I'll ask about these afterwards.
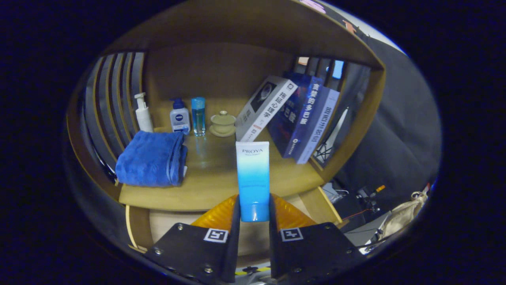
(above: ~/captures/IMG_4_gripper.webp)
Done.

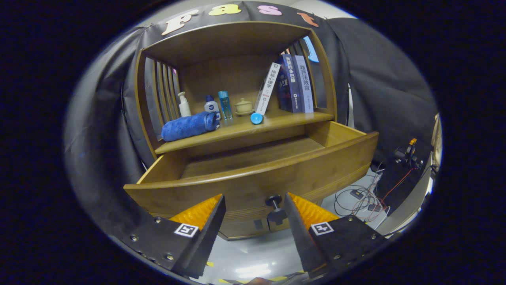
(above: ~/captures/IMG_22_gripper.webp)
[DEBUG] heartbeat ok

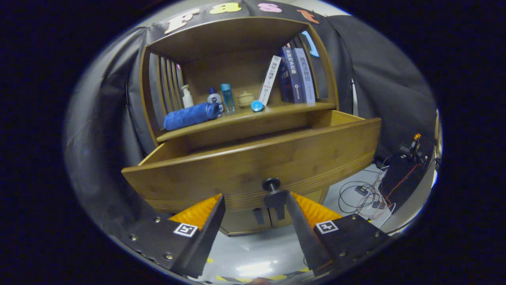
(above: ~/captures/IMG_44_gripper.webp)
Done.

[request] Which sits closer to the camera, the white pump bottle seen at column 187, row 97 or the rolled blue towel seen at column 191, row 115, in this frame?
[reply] The rolled blue towel.
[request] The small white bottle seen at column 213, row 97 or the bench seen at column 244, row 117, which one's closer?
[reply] The bench.
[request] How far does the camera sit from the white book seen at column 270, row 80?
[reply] 42.1 cm.
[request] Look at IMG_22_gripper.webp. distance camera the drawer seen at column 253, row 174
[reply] 15.9 cm.
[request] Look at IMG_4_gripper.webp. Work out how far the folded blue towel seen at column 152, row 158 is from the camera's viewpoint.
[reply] 20.1 cm.
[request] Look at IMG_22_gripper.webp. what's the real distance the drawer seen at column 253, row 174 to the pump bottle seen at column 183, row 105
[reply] 47.6 cm.
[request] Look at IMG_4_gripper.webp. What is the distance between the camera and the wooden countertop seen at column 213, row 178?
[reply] 27.1 cm.
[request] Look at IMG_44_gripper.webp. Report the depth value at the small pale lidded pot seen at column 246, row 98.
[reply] 49.6 cm.
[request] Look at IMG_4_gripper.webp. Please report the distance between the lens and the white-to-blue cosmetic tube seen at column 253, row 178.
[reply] 13.5 cm.
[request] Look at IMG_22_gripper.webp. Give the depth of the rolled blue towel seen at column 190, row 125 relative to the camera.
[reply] 31.4 cm.
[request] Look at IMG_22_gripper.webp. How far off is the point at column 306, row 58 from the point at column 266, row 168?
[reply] 46.2 cm.
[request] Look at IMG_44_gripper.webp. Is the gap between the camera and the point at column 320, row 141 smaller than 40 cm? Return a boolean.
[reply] True
